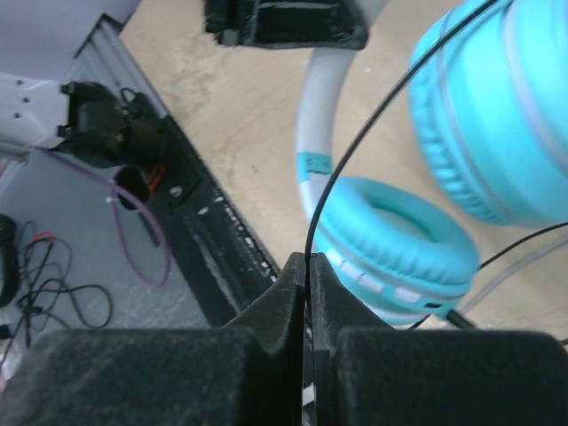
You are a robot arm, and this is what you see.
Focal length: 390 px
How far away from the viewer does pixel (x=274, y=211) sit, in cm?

46.3 centimeters.

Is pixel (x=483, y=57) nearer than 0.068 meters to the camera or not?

No.

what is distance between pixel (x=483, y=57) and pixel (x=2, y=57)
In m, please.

0.776 meters.

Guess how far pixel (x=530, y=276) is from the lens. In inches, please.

12.4 inches.

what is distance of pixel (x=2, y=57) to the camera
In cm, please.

65.7 centimeters.

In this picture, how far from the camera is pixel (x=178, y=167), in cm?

54.3 centimeters.

